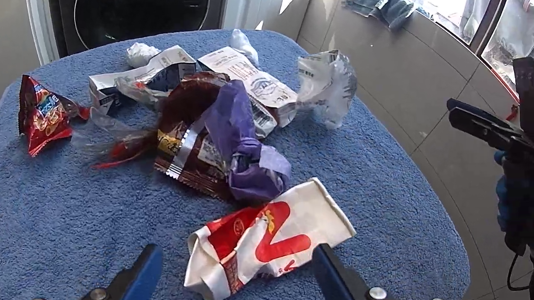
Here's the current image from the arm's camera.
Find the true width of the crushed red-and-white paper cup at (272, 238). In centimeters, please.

5.6 cm

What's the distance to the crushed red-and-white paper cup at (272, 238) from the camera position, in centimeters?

16.6 cm

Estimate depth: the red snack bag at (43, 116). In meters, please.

0.167 m

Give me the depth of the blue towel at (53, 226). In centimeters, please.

15.3 cm

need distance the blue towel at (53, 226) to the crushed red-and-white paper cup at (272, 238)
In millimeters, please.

184 mm

